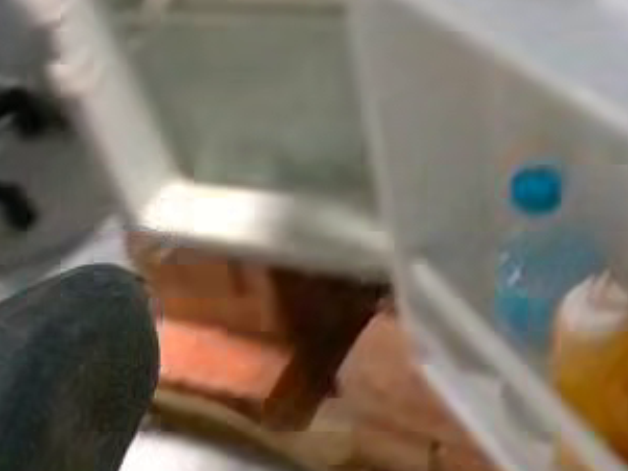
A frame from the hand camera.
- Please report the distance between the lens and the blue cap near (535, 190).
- approximately 48.2 centimeters
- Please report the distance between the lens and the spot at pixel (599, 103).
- approximately 35.1 centimeters
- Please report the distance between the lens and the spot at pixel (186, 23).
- approximately 85.1 centimeters
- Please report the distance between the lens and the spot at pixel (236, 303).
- approximately 100.9 centimeters
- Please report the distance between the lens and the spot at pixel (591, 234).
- approximately 48.4 centimeters
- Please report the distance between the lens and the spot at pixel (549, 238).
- approximately 49.3 centimeters
